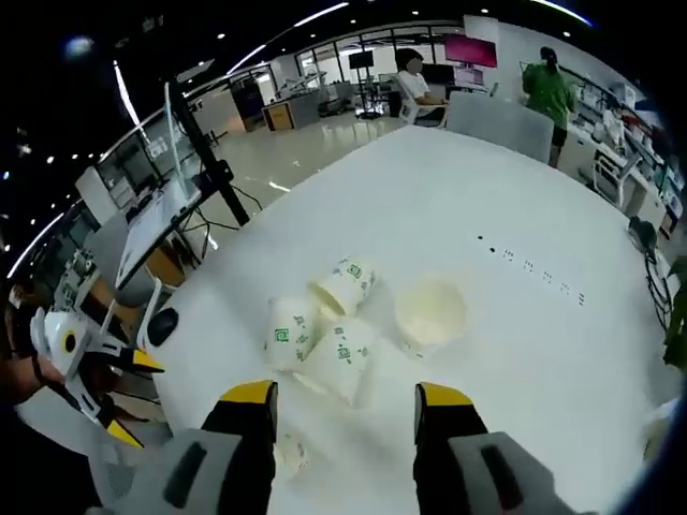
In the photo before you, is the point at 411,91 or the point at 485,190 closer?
the point at 485,190

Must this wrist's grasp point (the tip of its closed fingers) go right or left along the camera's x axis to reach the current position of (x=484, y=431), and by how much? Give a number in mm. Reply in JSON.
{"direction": "right", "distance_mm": 40}

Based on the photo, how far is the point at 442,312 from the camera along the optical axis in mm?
197

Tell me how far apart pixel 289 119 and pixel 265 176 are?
2067mm

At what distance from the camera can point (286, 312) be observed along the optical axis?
25.4cm

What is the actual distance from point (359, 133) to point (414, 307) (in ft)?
11.380

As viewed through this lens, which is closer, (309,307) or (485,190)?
(309,307)

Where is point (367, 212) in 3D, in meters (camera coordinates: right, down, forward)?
(0.047, -0.128, 0.443)

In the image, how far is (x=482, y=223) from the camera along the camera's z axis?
36.3cm

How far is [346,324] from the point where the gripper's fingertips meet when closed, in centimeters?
11.2

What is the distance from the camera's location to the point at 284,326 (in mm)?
247

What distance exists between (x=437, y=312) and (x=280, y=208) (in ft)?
1.499

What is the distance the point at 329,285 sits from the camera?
26.0 cm

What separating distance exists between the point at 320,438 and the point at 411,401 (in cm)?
11.5

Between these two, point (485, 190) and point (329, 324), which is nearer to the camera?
point (329, 324)

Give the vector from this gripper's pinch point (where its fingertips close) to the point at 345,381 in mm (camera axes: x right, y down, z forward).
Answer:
(-11, 46, 73)

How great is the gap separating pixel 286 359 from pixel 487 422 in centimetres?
24.8

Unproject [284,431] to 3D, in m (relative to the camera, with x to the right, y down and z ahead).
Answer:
(-0.073, 0.192, 0.224)

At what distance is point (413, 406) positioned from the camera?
8.56 inches

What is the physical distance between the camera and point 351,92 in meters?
3.732

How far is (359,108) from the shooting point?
3.790m

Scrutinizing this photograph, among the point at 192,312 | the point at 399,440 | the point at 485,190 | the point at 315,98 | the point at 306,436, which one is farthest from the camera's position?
the point at 315,98

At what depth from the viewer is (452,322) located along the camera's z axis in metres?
0.188

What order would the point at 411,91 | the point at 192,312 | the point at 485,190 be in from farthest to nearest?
the point at 411,91
the point at 485,190
the point at 192,312

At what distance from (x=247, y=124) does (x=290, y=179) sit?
4004 millimetres

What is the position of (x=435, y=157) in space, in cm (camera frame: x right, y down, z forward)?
(26.5, -34.9, 55.6)

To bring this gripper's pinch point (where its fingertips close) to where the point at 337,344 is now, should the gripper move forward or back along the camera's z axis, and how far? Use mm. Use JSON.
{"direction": "forward", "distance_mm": 95}
